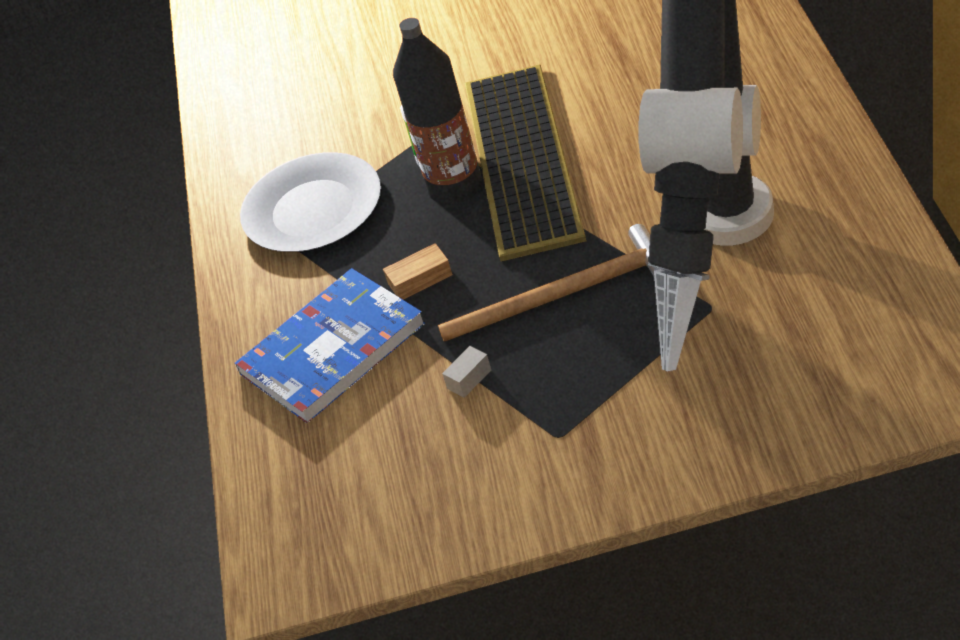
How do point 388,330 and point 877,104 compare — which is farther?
point 877,104

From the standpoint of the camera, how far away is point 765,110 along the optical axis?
8.131ft

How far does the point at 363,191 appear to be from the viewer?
2520 mm

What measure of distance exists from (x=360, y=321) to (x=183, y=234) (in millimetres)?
1742

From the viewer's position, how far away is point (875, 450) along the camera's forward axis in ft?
6.533

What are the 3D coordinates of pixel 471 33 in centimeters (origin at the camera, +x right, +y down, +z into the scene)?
(-1.5, -49.8, 277.6)

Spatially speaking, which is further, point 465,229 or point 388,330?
point 465,229

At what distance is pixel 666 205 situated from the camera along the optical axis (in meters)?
1.821

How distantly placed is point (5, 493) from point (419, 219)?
145.7cm

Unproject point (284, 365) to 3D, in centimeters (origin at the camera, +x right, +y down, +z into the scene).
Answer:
(-27.7, 6.5, 226.7)

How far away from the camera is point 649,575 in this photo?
117.03 inches

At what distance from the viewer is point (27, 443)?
139.46 inches

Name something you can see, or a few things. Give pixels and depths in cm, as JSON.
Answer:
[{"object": "block", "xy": [466, 371], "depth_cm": 217.8}, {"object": "bottle", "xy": [435, 117], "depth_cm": 235.1}]

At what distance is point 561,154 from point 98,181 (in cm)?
201.5

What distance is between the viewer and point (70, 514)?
3.370 m

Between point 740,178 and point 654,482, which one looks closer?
point 654,482

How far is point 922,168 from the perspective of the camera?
11.714 ft

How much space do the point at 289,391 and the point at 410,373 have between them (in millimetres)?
171
